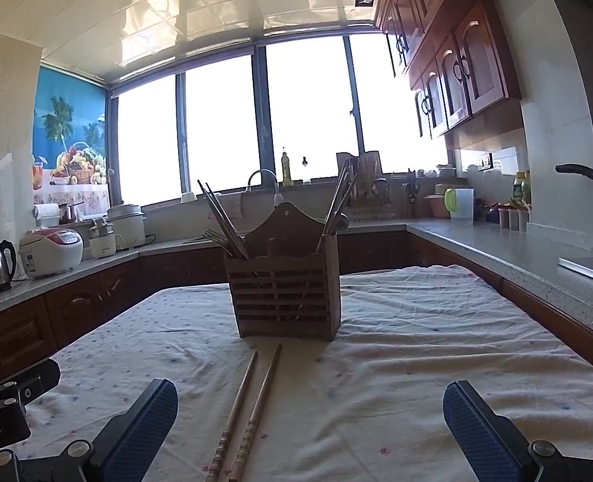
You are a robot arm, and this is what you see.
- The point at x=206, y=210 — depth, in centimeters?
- I'd estimate 214.9 cm.
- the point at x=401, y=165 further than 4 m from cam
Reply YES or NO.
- NO.
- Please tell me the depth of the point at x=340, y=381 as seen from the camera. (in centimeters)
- Somewhere near 29.5 cm.
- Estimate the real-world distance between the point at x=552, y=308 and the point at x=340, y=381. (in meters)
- My estimate is 0.329 m.
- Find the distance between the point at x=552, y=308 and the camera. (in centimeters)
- Close to 33.9 cm.
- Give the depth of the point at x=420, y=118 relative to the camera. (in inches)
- Around 71.7 in.
